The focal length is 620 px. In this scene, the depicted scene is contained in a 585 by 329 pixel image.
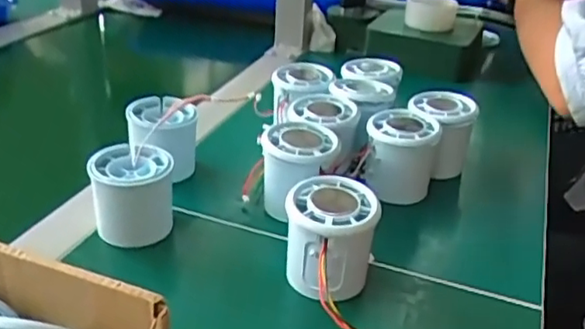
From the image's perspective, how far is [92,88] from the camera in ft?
3.258

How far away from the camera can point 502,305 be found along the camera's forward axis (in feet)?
1.289

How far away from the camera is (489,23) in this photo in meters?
0.833

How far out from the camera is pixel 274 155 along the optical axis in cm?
43.5

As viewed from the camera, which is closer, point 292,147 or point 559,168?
point 292,147

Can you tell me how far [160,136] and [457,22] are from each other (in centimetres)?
54.2

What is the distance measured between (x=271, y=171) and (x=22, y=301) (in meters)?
0.194

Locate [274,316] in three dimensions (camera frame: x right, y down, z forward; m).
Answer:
(-0.011, 0.093, 0.379)

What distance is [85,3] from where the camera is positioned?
882 mm

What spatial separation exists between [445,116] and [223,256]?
211 mm

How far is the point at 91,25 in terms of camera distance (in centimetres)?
90.2

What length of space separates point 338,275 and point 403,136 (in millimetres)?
135

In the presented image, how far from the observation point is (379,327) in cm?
37.2

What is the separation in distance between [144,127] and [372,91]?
19.1cm

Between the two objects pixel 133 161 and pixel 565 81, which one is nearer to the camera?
pixel 133 161

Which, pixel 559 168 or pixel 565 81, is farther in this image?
pixel 559 168

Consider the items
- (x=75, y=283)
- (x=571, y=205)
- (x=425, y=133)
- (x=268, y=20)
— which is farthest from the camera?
(x=268, y=20)

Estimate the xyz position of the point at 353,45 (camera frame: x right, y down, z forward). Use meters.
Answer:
(0.078, -0.152, 0.789)

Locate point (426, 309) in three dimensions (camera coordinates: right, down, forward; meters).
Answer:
(0.083, 0.090, 0.385)

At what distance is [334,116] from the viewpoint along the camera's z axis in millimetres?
486

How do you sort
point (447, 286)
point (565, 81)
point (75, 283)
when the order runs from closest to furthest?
point (75, 283) < point (447, 286) < point (565, 81)

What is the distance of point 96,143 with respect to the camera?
3.567 feet

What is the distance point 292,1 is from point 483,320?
492mm
